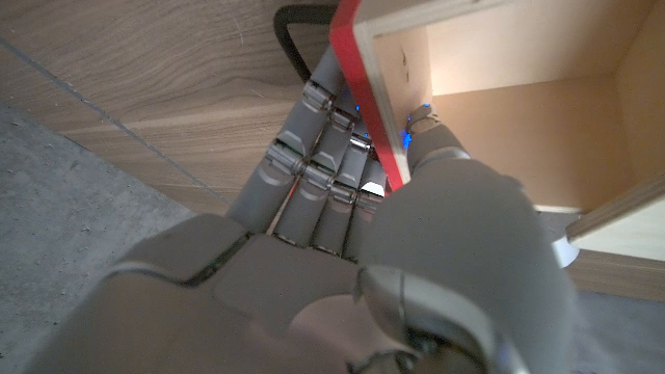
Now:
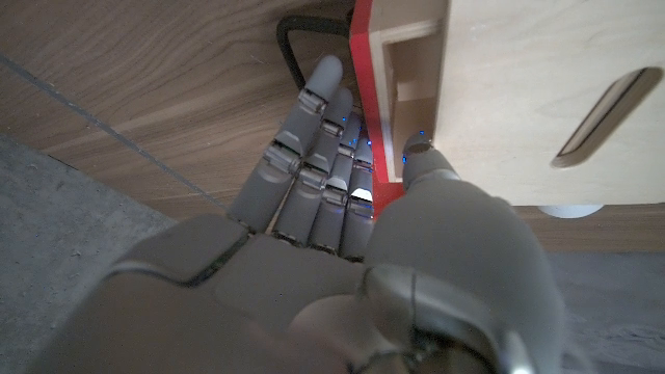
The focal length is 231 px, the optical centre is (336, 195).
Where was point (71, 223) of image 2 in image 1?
[82, 201]
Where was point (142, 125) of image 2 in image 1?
[151, 126]
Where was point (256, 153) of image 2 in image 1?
[255, 163]
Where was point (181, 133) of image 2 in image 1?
[186, 138]
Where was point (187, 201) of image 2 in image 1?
[190, 190]
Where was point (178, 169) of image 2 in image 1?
[182, 165]
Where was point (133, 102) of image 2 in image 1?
[143, 108]
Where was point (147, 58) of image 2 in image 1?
[156, 77]
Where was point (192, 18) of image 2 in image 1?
[199, 54]
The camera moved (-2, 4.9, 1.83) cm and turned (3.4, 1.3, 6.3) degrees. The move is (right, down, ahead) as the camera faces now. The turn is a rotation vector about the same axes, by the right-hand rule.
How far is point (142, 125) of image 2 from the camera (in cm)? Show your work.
Same point in image 1: (151, 126)
Lens distortion: small
With the camera's turn undone = (151, 126) rotated by (-3.4, -1.3, -6.3) degrees = (139, 160)
Shift in y = 160 - 125 = 35 px
Pixels from centre = 160 - 195 = -35 px
Depth = (focal length * move down - pixels from centre * move ahead) / shift = (231 * 4.9 - (-35) * 1.83) / 35 = (1131.9 - (-64.05)) / 35 = 1195.95 / 35 = 34.2 cm
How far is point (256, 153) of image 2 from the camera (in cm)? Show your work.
Same point in image 1: (255, 163)
Lens distortion: small
With the camera's turn undone = (255, 163) rotated by (-3.4, -1.3, -6.3) degrees = (247, 186)
Shift in y = 186 - 153 = 33 px
Pixels from centre = 186 - 195 = -9 px
Depth = (focal length * move down - pixels from centre * move ahead) / shift = (231 * 4.9 - (-9) * 1.83) / 33 = (1131.9 - (-16.47)) / 33 = 1148.37 / 33 = 34.8 cm
